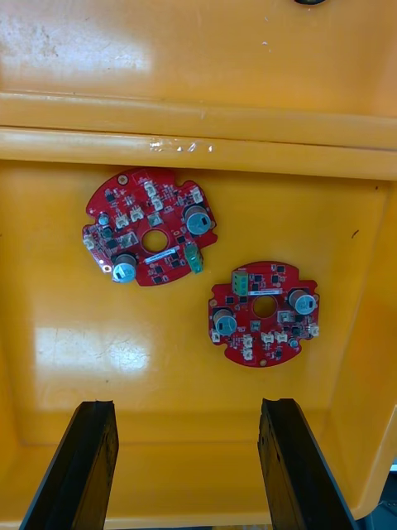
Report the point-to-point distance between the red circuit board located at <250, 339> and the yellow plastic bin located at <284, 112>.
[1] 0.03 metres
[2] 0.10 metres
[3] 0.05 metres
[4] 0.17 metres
4
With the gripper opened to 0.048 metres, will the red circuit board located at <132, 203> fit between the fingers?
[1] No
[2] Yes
1
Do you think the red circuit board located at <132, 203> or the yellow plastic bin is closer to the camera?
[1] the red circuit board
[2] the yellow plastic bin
2
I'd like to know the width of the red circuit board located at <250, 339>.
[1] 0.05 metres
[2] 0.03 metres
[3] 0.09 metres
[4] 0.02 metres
3
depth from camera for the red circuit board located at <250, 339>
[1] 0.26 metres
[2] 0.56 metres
1
